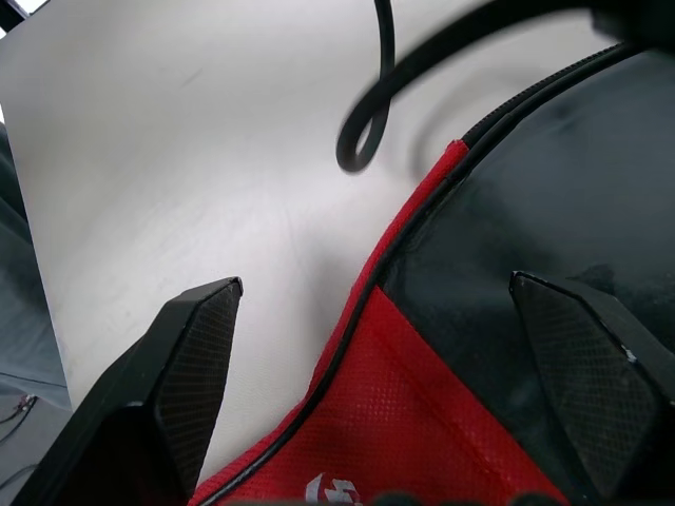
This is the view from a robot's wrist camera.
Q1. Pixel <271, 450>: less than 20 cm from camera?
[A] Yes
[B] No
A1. A

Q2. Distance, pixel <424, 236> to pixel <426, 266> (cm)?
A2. 1.0 cm

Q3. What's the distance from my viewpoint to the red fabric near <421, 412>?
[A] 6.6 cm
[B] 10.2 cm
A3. B

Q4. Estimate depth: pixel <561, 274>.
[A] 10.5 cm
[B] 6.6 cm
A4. A

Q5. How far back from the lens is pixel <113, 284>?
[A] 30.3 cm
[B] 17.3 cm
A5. B

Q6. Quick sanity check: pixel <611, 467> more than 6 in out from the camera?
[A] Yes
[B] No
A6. B

